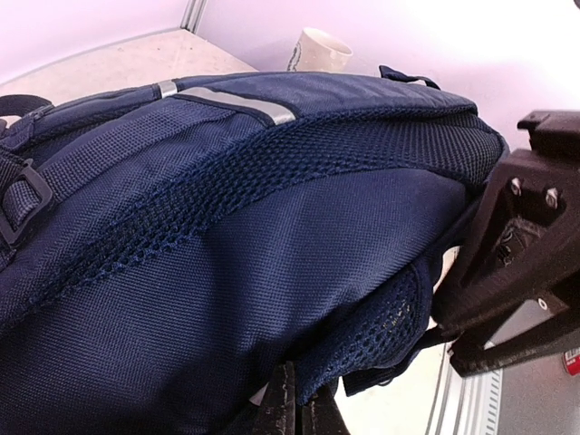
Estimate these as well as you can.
What's the z-distance of the point at (538,159) from the camera? Tell me briefly.
Answer: About 10.7cm from the camera.
What distance separates the point at (106,230) from the camera? Tell me briefly.
Answer: Looks like 8.9cm.
Okay, how far behind the point at (271,385) does the point at (285,188) sit? Tell me briefly.
Answer: I'd say 3.2cm.
How far off is the point at (536,20) from whoever took this picture? Tell me briefly.
Answer: It's about 37.3cm away.
Does the point at (216,167) sit beyond the 15cm mark from the camera? Write 1 for yes and 0 for no.
Answer: 0
Quick check: how far is the point at (538,159) from the point at (323,225)? Tell me briefly.
Answer: Around 9.8cm, point to point.
What's the as-the-crow-flies distance from the point at (285,188) to the point at (536,20)? Tell me briefly.
Answer: 61.7cm or so.
